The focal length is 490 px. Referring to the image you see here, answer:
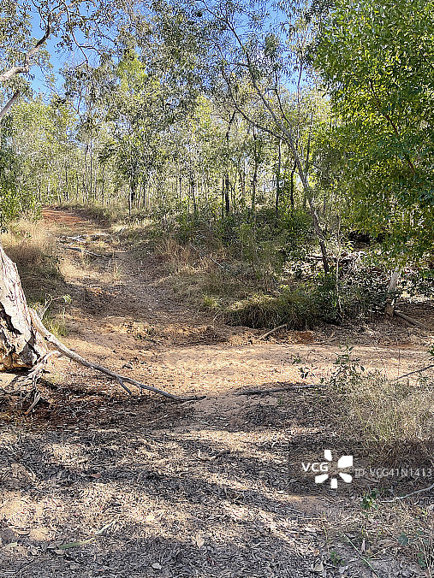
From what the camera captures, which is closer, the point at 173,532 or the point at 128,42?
the point at 173,532

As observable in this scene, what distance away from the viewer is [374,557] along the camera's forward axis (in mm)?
2486

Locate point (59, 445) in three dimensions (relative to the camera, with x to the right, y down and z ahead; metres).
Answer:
(-1.28, 1.28, 3.97)

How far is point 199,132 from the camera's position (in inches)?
700

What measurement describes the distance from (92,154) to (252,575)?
35937mm

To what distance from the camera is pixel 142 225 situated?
18.1 m

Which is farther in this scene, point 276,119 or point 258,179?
point 258,179

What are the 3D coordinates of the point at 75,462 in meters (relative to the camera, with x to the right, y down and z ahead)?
(-1.08, 1.32, 3.72)

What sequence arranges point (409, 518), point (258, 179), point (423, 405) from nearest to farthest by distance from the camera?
point (409, 518) < point (423, 405) < point (258, 179)

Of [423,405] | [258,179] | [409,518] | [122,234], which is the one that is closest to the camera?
[409,518]

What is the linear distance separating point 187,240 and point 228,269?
138 inches

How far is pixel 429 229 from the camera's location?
4.20m

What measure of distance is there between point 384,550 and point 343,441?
1.25m

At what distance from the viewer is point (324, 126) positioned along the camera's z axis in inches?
338

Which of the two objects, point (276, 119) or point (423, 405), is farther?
point (276, 119)

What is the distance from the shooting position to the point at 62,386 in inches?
204

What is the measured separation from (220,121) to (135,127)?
324 cm

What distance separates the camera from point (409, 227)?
4475 millimetres

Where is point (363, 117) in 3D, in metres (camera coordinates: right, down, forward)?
(1.54, -1.81, 5.25)

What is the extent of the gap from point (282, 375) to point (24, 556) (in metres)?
3.77

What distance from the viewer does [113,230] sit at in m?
18.0

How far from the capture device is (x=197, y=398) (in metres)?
5.08

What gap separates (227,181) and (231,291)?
22.6ft
